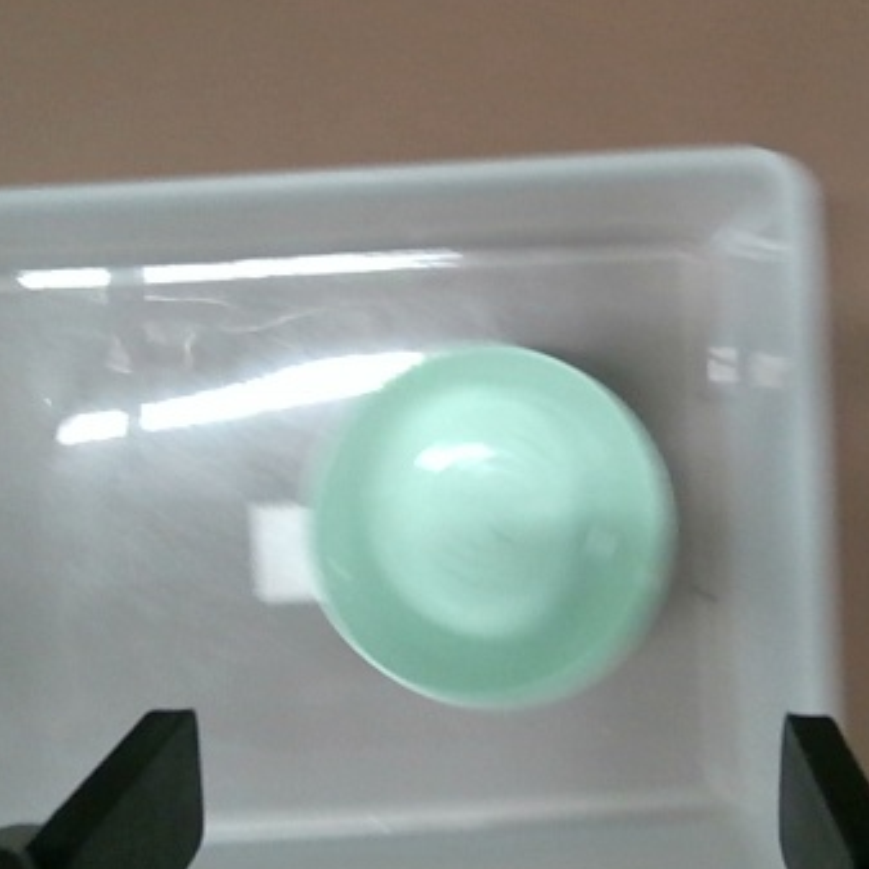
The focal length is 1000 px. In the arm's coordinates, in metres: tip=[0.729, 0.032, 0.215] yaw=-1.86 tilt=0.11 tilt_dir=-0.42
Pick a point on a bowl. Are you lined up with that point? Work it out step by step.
Bowl: pixel (489, 523)
Where the gripper would land: (519, 576)
Gap right in the image ≈ -0.011 m
Gap up in the image ≈ 0.021 m
Image right, in the arm's axes = (cos(yaw), sin(yaw)) = (cos(-1.86), sin(-1.86)) = (-0.285, -0.958)
Image up, in the arm's axes = (-sin(yaw), cos(yaw)) = (0.958, -0.285)
Move = gap right × image right + gap up × image up = -0.011 × (-0.285, -0.958) + 0.021 × (0.958, -0.285) = (0.023, 0.005) m
New position = tip + move = (0.729, 0.032) + (0.023, 0.005) = (0.752, 0.037) m
Distance to move = √(0.023² + 0.005²) = 0.024 m
Lined up (within 0.02 m)? 0.024 ≥ 0.02, so no
